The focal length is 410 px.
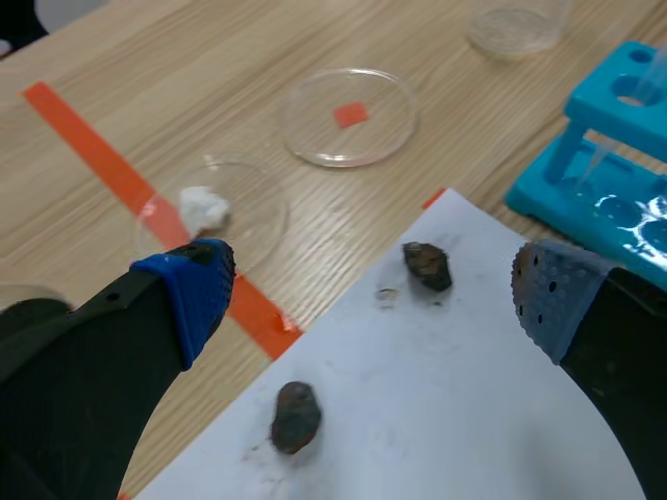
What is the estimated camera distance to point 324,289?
21.3 cm

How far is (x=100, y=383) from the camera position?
0.072 meters

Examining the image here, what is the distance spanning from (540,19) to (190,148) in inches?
10.46

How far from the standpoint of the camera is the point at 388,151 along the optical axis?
257 mm

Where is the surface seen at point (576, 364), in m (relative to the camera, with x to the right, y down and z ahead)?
(0.056, 0.025, 0.094)

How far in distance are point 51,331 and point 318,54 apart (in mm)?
305

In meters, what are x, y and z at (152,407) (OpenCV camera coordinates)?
(-0.040, 0.033, 0.089)

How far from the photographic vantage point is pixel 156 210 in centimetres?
25.0

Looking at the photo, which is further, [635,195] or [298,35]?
[298,35]

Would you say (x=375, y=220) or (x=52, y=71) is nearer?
(x=375, y=220)

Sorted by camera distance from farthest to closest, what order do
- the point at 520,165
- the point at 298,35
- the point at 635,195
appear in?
the point at 298,35, the point at 520,165, the point at 635,195

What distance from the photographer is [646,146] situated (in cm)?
15.3

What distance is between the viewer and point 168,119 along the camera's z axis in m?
0.294

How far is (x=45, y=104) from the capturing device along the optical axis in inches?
12.54

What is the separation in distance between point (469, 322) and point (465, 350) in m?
0.014

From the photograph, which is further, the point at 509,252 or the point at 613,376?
the point at 509,252

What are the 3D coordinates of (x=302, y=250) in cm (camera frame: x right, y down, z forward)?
(-1.9, -0.4, 22.6)

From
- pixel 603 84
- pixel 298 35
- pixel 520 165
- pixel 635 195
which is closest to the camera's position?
pixel 603 84

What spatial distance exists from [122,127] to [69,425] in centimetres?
28.3

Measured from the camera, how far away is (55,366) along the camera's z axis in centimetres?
6.1

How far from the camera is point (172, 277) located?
88 millimetres

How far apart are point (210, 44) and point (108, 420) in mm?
341

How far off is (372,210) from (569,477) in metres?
0.154
